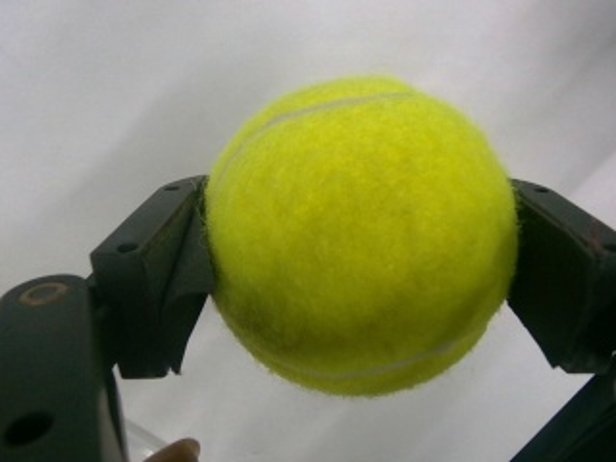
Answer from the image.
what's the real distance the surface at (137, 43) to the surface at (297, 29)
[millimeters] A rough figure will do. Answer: about 56 millimetres
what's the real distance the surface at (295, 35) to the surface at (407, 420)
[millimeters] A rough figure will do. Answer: about 176 millimetres
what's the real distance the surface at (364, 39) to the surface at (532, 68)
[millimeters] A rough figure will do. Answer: about 72 millimetres
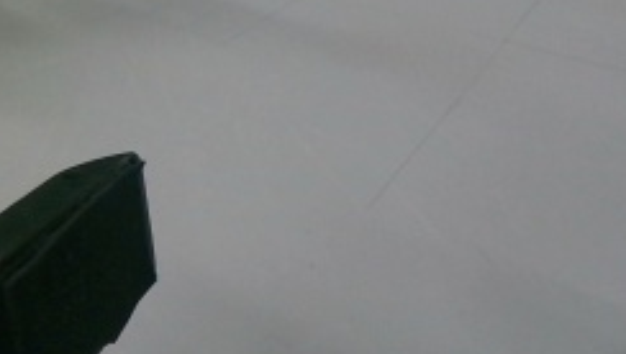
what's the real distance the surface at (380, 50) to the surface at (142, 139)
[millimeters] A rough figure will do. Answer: about 117 millimetres
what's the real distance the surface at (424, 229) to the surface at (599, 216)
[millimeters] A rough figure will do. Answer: about 59 millimetres
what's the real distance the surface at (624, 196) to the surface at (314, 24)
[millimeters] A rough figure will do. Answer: about 174 millimetres
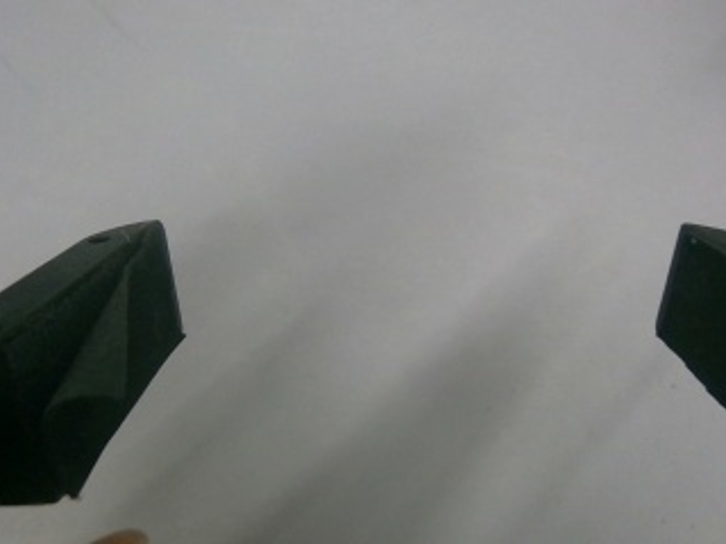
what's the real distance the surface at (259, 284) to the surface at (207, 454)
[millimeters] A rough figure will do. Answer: about 41 millimetres
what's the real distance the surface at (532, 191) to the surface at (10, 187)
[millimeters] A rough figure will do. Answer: about 140 millimetres
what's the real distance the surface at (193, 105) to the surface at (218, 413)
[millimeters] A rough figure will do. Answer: about 86 millimetres
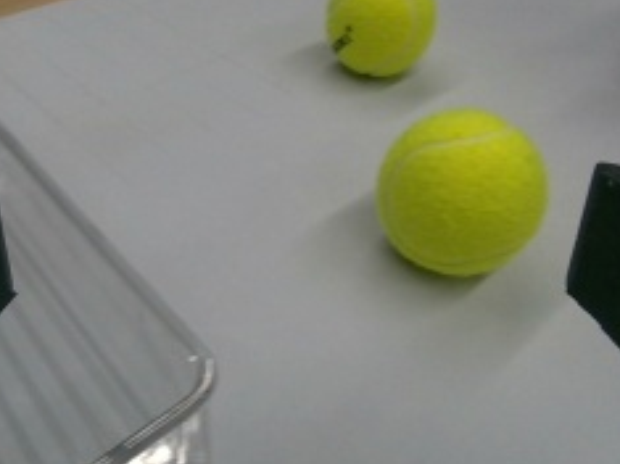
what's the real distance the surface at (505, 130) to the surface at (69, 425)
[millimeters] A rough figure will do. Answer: about 186 millimetres
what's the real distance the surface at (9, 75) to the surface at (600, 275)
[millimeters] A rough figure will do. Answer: about 359 millimetres
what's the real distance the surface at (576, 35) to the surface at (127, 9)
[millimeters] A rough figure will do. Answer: about 339 millimetres
